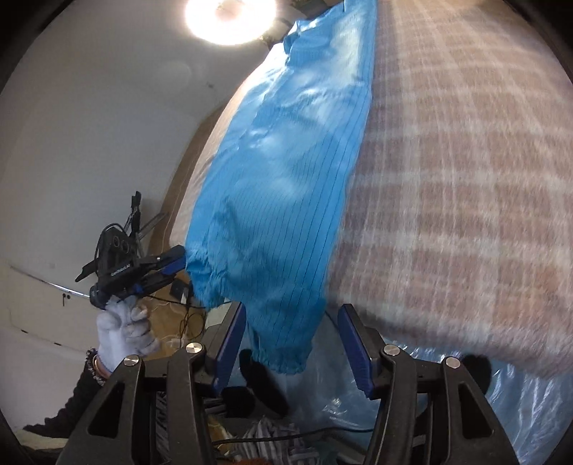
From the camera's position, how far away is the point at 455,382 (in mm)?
49

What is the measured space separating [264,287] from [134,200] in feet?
7.46

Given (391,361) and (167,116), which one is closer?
(391,361)

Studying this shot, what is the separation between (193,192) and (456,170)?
0.53 meters

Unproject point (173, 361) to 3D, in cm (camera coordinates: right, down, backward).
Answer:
(-4.2, 4.2, -6.6)

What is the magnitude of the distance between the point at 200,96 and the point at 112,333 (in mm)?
2644

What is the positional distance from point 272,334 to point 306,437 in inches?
10.90

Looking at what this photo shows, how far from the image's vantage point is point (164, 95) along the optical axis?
1.90 metres

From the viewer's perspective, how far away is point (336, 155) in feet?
0.44

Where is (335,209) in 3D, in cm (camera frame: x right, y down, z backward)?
(2.8, -2.4, -13.0)

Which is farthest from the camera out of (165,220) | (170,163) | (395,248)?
(170,163)

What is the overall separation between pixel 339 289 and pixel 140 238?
2.29 meters

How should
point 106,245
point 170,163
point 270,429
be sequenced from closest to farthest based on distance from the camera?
point 106,245, point 270,429, point 170,163

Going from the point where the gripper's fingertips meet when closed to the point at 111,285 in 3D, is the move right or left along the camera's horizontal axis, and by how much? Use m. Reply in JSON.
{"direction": "left", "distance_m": 0.242}

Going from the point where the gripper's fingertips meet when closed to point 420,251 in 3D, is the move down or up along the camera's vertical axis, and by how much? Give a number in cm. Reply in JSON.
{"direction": "up", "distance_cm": 3.5}

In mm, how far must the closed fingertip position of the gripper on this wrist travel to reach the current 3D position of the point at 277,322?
19

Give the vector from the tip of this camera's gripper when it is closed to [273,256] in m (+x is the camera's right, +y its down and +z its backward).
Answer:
(-0.011, -0.032, -0.010)

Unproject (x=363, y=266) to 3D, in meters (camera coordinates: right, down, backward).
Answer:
(0.046, 0.011, -0.130)

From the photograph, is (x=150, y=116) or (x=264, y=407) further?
(x=150, y=116)

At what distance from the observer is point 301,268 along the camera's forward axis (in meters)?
0.13

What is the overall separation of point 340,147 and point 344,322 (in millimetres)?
110

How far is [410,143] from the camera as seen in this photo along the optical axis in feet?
0.41

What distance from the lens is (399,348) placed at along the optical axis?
0.07m

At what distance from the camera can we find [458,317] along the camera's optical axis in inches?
3.24

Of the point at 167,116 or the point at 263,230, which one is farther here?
the point at 167,116

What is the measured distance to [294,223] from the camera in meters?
0.13

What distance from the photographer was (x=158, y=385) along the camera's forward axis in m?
0.06
